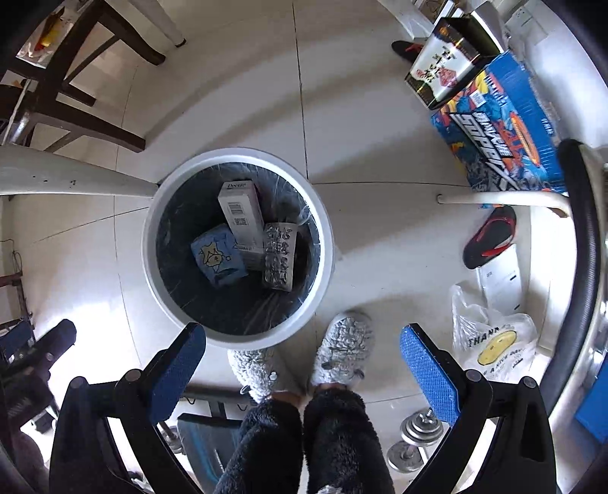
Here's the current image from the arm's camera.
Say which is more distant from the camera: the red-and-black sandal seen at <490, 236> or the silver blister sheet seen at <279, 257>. red-and-black sandal
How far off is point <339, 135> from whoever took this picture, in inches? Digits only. 18.9
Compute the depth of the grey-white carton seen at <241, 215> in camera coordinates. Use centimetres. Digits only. 33.1
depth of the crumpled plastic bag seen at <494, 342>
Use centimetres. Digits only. 41.2
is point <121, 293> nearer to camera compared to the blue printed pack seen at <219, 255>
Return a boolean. false
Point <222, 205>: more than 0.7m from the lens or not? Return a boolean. false
